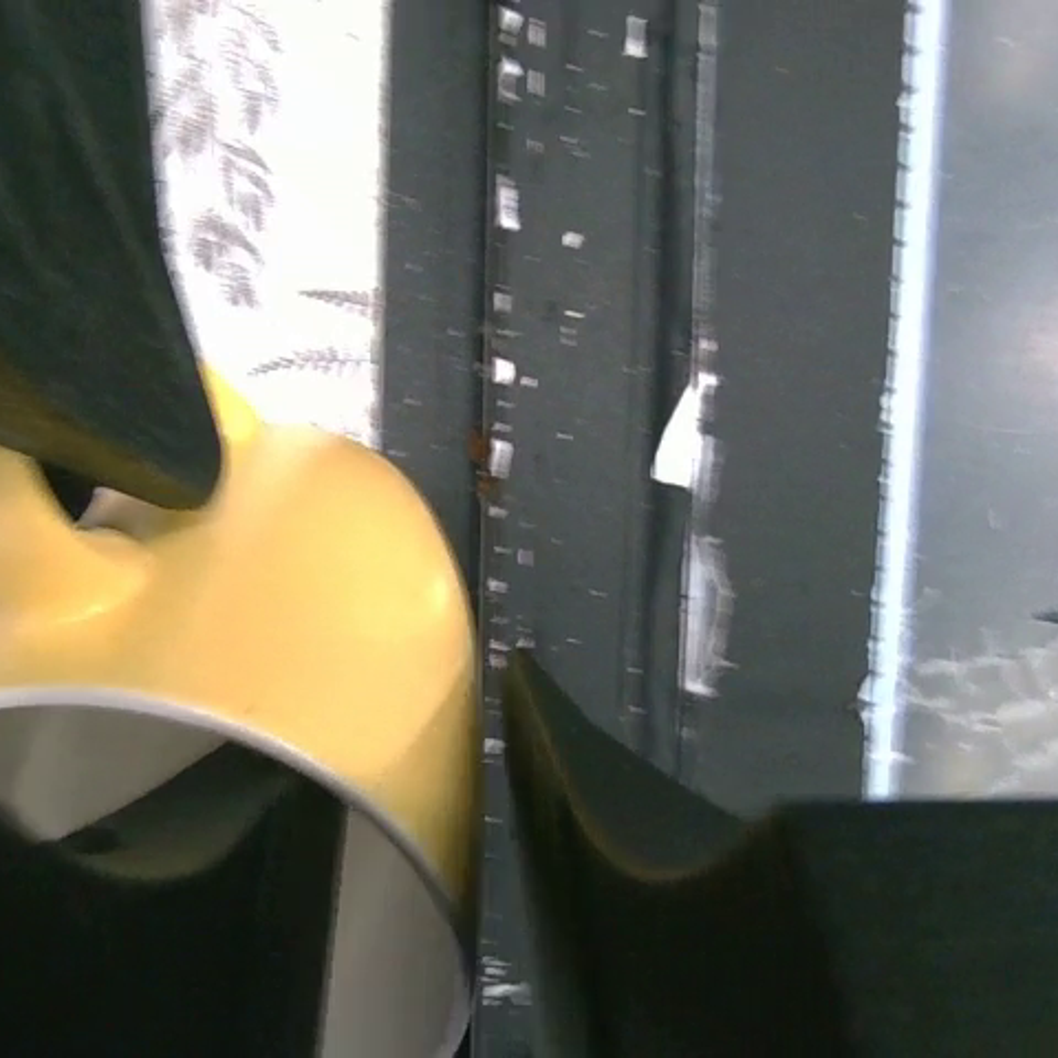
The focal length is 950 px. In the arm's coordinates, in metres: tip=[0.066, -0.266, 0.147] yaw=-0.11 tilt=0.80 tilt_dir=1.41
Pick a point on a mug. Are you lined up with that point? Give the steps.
Mug: pixel (250, 627)
Where the gripper would land if lowered vertically: (431, 658)
Error right in the image ≈ -0.022 m
Error up in the image ≈ 0.013 m
Image right, in the arm's axes = (cos(yaw), sin(yaw)) = (cos(-0.11), sin(-0.11)) = (0.994, -0.110)
Image up, in the arm's axes = (-sin(yaw), cos(yaw)) = (0.110, 0.994)
Move = error right · image right + error up · image up = -0.022 · (0.994, -0.110) + 0.013 · (0.110, 0.994) = (-0.020, 0.015) m
Target = tip + move = (0.066, -0.266) + (-0.020, 0.015) = (0.046, -0.251) m
Distance to move = √((-0.020)² + 0.015²) = 0.025 m
Lined up (within 0.02 m)? 0.025 ≥ 0.02, so no
